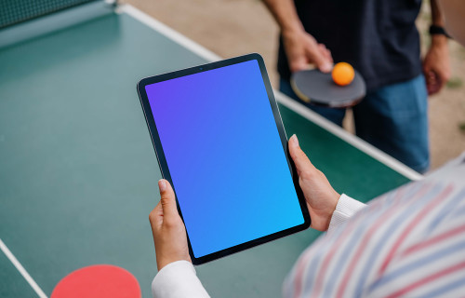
- Give me the width of the tablet at (225, 155), please. Roughly is fine.
- It's about 0.2 m across.
- Estimate how far from the lens the black ping pong paddle at (327, 89) is. Roughly is fine.
- Around 1.4 m.
- Which is farther from the spot the photo was taken from, the blue jeans or the tablet at (225, 155)?
- The blue jeans sits farther back.
- Tell me how far it is between the tablet at (225, 155) and the black ping pong paddle at (327, 89). Roughly is fine.
- Best guess: 0.4 m.
